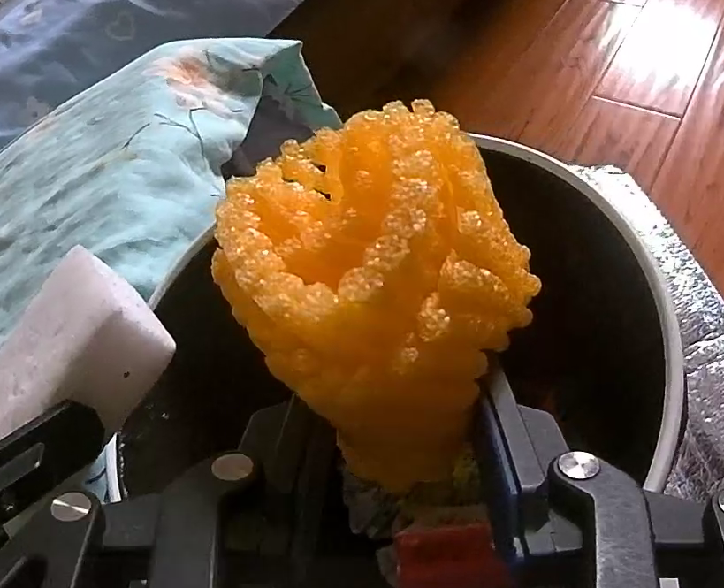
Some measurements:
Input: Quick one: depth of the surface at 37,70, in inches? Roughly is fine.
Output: 20 inches.
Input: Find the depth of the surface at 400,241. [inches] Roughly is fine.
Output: 3 inches from the camera.
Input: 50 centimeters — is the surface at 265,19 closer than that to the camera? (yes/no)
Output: no
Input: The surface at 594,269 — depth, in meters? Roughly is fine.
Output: Around 0.18 meters.
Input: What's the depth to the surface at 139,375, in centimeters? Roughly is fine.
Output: The surface at 139,375 sits about 14 centimeters away.
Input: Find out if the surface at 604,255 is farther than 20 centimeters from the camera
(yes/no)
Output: no
